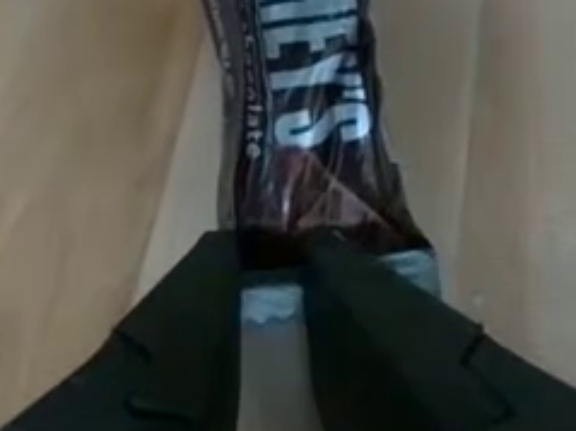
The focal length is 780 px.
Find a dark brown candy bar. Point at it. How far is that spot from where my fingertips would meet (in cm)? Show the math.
Where the fingertips would meet: at (276, 269), depth ≈ 11.0 cm
Dark brown candy bar: at (307, 176), depth ≈ 10.5 cm
Ahead = object depth - fingertip depth = 10.5 - 11.0 = -0.5 cm
Right of the fingertips ≈ 0.4 cm
Down from the fingertips ≈ -1.3 cm
Straight-line distance = √(ahead² + right² + down²) = √((-0.5)² + 0.4² + (-1.3)²) = 1.4 cm
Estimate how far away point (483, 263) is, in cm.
10.5
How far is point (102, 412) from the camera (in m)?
0.059
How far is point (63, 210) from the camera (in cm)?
11.2
